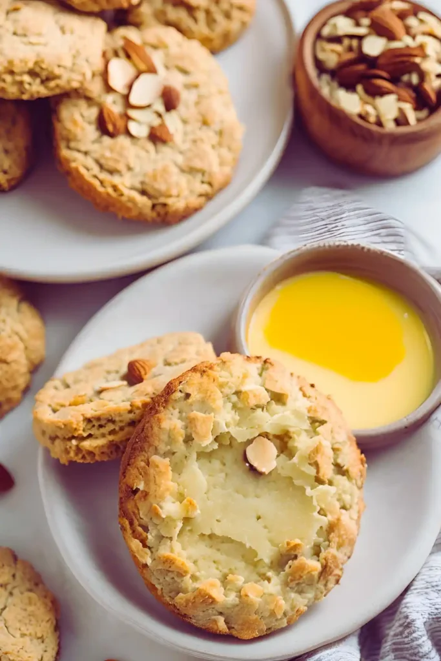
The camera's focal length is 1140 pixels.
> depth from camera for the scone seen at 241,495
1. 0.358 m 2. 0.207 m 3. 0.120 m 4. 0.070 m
1
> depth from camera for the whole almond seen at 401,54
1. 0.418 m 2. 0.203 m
1
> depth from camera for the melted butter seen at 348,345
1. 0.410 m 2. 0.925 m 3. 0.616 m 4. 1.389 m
1
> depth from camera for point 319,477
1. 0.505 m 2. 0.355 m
2
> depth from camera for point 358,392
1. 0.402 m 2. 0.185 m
1
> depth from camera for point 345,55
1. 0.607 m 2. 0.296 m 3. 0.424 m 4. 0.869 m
3
